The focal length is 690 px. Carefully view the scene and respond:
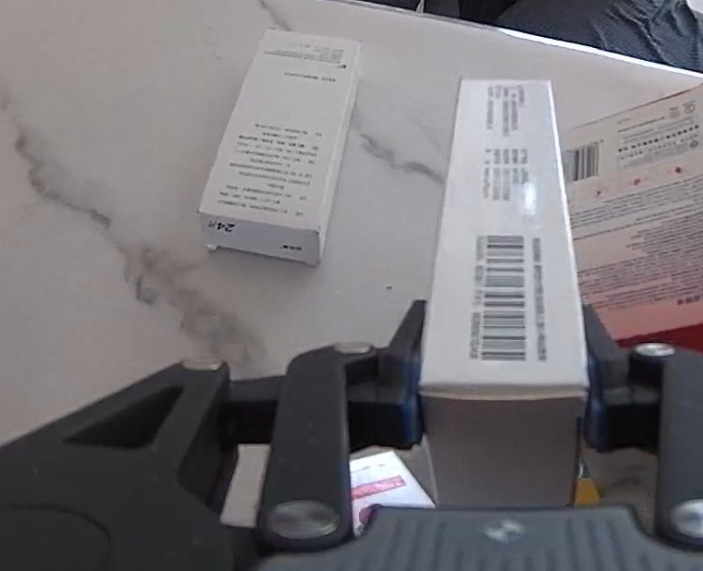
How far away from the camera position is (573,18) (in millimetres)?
884

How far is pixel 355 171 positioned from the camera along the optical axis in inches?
15.12

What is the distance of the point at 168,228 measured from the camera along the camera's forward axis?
364 millimetres

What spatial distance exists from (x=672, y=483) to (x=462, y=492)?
0.207 feet

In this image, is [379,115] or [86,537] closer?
[86,537]

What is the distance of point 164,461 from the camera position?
0.256 feet

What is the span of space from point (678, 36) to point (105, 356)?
0.893 m

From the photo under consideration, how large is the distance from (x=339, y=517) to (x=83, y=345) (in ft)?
0.967

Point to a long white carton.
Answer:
(507, 235)

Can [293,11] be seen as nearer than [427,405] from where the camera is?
No

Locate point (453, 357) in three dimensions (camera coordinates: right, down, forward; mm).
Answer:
(17, 12, 117)

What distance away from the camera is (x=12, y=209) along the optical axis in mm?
367

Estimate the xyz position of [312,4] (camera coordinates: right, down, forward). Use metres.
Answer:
(-0.032, -0.192, 0.450)

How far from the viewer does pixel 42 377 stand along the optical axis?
1.056ft

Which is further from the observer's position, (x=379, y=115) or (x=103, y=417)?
(x=379, y=115)

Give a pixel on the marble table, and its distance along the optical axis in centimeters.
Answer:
(38, 105), 40.3 centimeters

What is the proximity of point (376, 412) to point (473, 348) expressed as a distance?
2.2 centimetres

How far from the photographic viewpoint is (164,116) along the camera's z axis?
1.314 ft

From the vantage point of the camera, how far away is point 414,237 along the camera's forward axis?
36.4 cm
